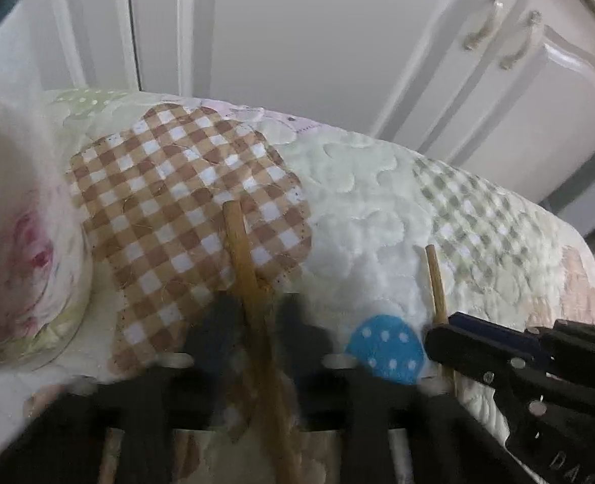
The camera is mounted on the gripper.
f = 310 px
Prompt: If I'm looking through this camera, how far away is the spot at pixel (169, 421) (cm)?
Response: The camera is 6 centimetres from the spot at pixel (169, 421).

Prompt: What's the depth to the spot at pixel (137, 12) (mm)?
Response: Roughly 250 millimetres.

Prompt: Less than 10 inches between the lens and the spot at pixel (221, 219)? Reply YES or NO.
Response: YES

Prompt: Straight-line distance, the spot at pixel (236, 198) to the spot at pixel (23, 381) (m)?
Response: Around 0.13 metres.

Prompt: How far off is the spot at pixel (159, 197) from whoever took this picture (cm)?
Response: The spot at pixel (159, 197) sits about 14 centimetres away.

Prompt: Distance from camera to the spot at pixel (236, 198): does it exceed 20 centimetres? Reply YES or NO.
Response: NO

